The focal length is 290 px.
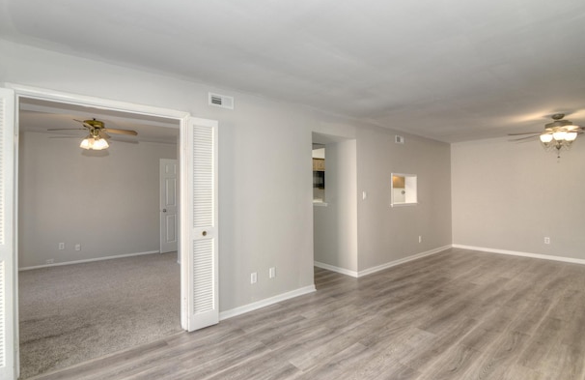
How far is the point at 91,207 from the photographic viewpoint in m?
6.16

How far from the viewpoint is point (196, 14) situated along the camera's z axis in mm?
1943

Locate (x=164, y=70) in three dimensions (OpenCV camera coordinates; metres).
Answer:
(-1.27, -1.18, 2.84)

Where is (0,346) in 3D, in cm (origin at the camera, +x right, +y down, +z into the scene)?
(-216, 116, 211)

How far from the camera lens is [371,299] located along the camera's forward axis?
3963 millimetres

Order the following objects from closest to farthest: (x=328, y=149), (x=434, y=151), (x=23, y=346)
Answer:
1. (x=23, y=346)
2. (x=328, y=149)
3. (x=434, y=151)

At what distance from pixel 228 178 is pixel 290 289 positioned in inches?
70.3

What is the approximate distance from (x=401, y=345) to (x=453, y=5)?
282 centimetres

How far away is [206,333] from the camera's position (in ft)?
9.92

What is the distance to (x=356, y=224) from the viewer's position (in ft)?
16.3

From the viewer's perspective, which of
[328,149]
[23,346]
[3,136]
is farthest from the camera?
[328,149]

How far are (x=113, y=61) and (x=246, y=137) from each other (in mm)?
1541

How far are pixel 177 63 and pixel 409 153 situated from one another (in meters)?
4.95

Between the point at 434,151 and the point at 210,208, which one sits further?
the point at 434,151

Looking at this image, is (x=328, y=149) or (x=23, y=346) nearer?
(x=23, y=346)

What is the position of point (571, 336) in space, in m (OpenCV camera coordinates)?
(2.80, 1.47, 2.99)

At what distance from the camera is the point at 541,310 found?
361cm

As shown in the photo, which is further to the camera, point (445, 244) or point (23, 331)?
point (445, 244)

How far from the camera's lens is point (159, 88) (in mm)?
2946

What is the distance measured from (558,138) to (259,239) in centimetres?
476

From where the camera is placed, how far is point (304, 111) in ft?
13.8

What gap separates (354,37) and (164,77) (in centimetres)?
194

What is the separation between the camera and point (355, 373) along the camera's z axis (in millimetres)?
2365
